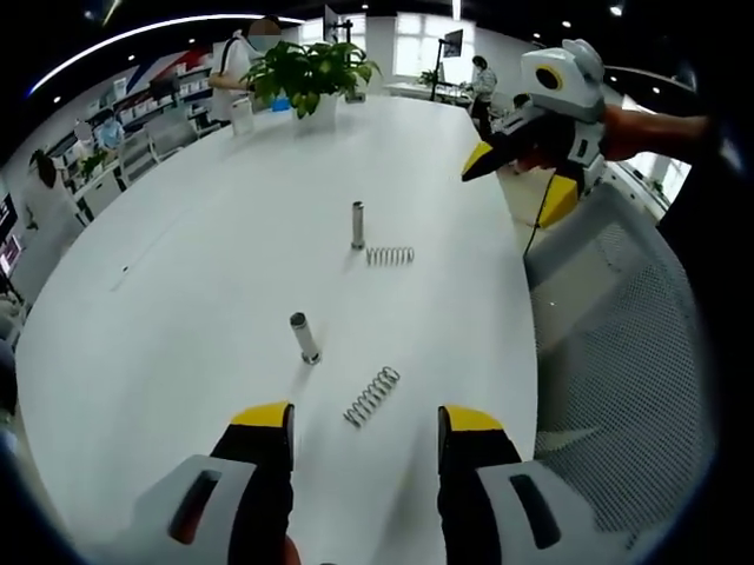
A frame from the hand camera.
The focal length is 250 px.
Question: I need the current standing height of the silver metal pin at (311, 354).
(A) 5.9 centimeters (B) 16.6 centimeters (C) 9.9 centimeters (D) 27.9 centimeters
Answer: (A) 5.9 centimeters

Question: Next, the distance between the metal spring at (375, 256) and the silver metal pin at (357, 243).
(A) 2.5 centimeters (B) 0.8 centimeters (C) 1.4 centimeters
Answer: (A) 2.5 centimeters

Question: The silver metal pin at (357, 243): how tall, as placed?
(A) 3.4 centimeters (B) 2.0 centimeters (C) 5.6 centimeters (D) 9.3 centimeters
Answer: (C) 5.6 centimeters

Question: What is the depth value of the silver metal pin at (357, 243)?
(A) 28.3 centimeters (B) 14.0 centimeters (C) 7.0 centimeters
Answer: (A) 28.3 centimeters

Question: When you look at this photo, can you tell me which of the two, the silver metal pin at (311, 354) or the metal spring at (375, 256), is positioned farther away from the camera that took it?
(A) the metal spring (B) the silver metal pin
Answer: (A) the metal spring

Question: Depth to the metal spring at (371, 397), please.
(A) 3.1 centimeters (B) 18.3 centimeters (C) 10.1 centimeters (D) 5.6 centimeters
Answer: (B) 18.3 centimeters

